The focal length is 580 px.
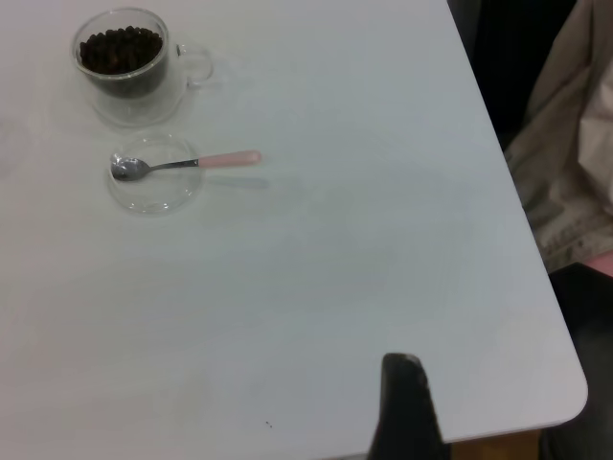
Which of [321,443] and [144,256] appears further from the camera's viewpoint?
[144,256]

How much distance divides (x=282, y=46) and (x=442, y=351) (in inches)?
13.86

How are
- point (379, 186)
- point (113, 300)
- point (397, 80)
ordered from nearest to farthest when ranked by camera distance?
point (113, 300) → point (379, 186) → point (397, 80)

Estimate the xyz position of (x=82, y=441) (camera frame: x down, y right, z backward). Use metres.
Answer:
(0.153, -0.162, -0.437)

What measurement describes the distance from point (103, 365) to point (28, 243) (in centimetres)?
13.2

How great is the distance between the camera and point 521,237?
1.692ft

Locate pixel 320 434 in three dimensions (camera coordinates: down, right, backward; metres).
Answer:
(0.150, 0.014, -0.440)

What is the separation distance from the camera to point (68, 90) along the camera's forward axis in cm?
58.4

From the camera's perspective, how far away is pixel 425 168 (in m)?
0.547

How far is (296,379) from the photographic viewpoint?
18.03 inches

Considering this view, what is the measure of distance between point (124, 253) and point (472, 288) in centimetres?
29.8

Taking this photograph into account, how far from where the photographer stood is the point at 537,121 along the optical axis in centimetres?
77.7

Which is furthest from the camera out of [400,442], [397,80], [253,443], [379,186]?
[397,80]

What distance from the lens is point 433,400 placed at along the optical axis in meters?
0.452

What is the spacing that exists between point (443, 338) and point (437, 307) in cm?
2.7

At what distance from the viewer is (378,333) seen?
1.560 ft

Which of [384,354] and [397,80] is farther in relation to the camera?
[397,80]

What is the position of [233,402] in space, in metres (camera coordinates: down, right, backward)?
(0.128, -0.053, -0.450)

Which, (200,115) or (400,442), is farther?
(200,115)

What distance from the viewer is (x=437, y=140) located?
22.12 inches

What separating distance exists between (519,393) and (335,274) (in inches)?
6.72

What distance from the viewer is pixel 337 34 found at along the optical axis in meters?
0.623

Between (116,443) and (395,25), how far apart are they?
0.488 metres
